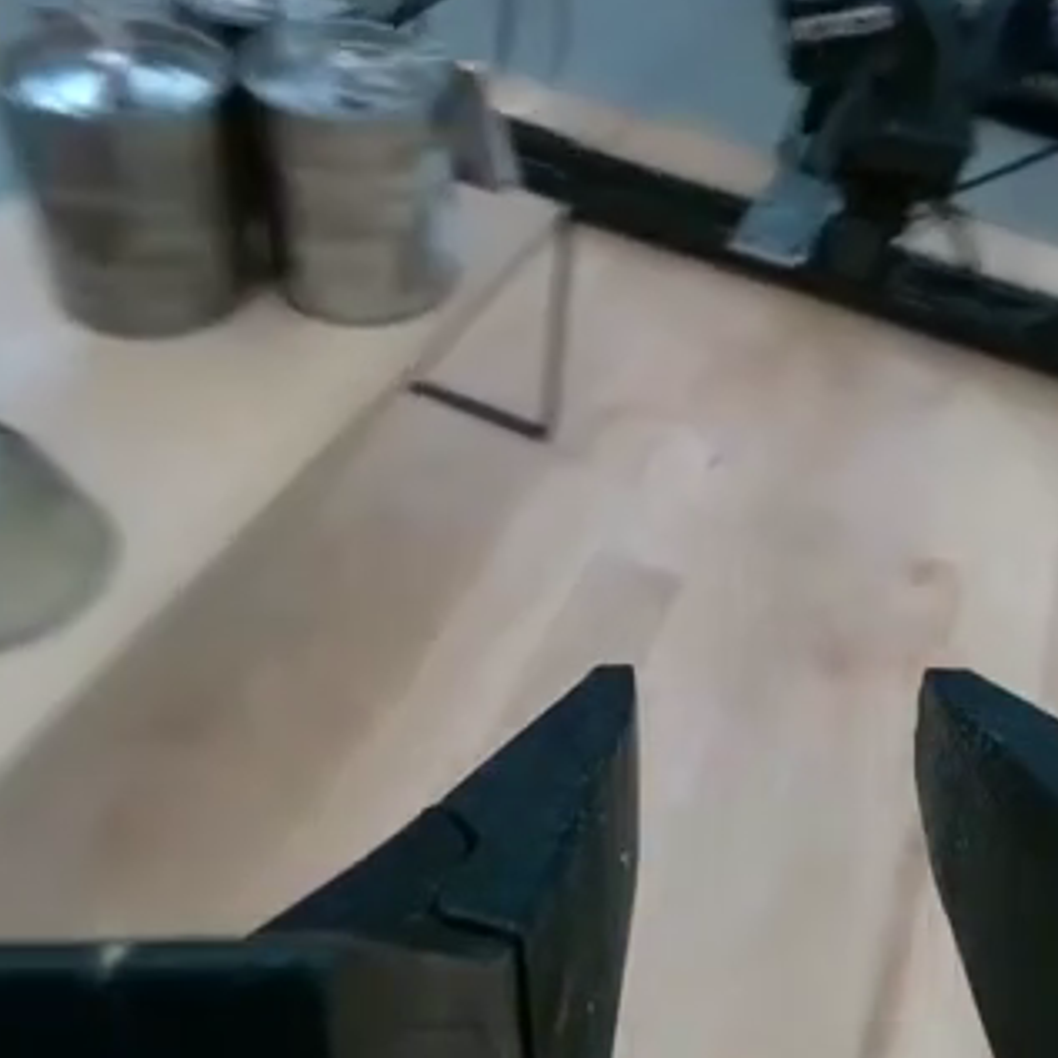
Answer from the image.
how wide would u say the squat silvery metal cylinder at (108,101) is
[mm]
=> 62 millimetres
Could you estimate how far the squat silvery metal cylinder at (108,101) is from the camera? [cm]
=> 35.9 centimetres
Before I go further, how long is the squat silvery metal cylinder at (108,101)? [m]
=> 0.107 metres
